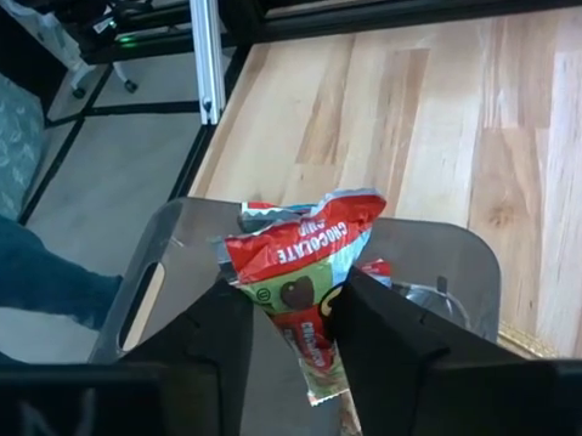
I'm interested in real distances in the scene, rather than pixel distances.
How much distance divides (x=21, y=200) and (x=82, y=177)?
380 millimetres

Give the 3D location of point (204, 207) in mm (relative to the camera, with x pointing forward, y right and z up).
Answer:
(246, -54, 7)

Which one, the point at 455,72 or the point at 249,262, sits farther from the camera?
the point at 455,72

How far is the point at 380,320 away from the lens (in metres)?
0.075

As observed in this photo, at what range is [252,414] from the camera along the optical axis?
0.252 meters

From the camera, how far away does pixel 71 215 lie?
1701mm

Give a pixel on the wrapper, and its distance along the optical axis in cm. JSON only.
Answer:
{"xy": [293, 311], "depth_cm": 9.4}

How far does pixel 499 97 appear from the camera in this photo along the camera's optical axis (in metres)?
0.298

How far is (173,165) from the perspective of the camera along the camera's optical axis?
1609 millimetres

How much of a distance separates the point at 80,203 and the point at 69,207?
0.066m

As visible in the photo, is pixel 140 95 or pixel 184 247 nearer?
pixel 184 247

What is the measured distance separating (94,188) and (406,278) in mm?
1778

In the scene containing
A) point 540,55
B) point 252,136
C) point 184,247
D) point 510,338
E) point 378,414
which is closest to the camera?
point 378,414

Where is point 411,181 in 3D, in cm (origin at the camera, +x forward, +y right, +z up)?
(29.3, 8.6, 2.6)

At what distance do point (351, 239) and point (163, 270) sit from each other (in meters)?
0.201

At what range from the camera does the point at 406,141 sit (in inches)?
12.18

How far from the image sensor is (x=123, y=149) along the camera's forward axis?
1.780 meters

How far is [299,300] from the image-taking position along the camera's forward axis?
0.304 feet
